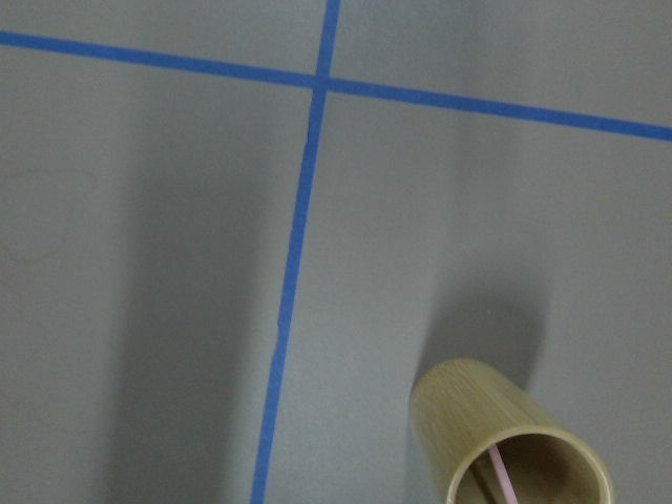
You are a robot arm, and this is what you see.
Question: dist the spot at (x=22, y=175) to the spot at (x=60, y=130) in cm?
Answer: 4.4 cm

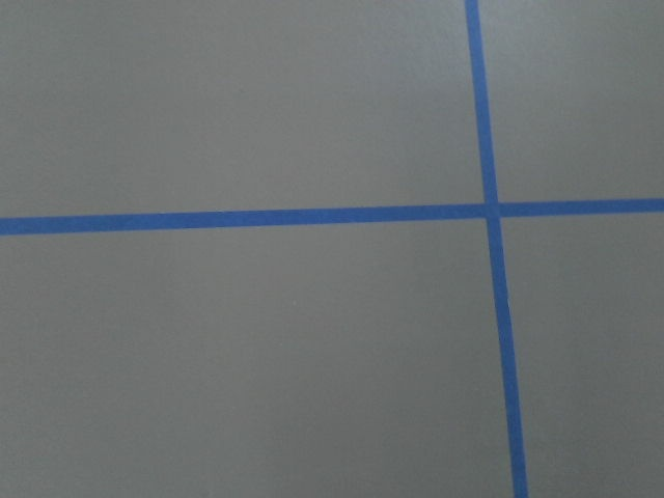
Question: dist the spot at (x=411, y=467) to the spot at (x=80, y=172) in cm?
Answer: 27.2 cm

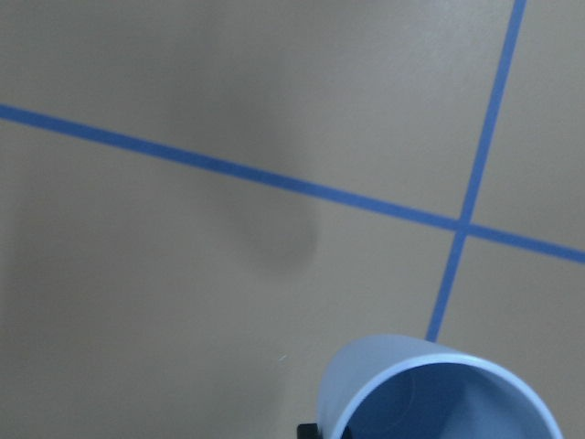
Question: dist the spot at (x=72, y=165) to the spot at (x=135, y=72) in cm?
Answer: 8.4 cm

